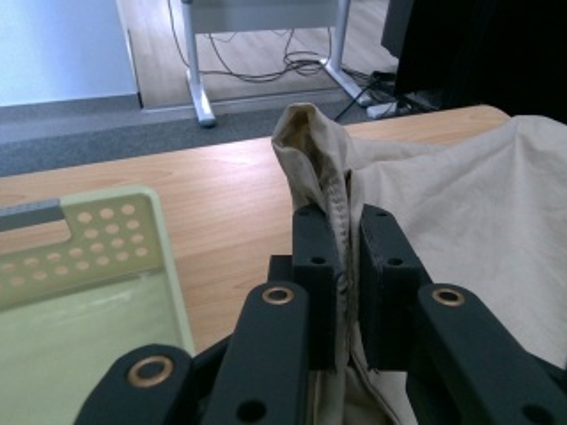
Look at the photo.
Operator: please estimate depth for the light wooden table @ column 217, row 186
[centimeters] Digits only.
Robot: 42.8
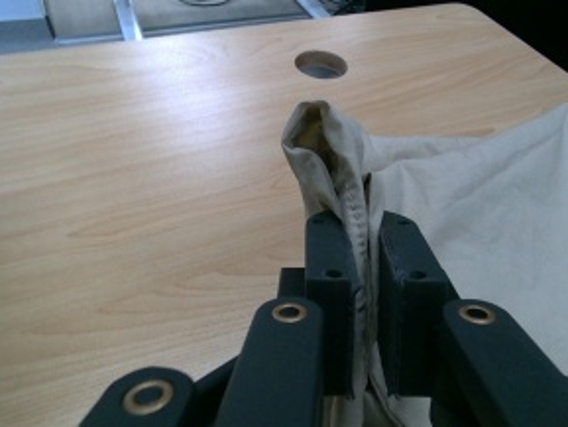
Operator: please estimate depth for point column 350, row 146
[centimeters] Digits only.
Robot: 11.6
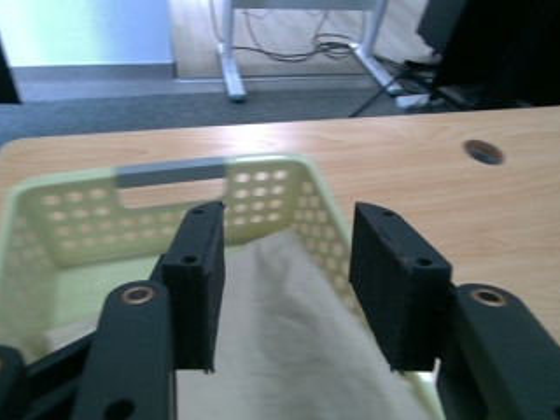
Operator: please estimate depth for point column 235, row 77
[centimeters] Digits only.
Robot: 171.8
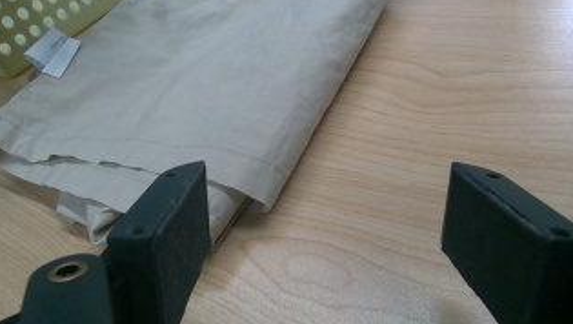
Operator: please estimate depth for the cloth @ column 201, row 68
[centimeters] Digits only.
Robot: 21.8
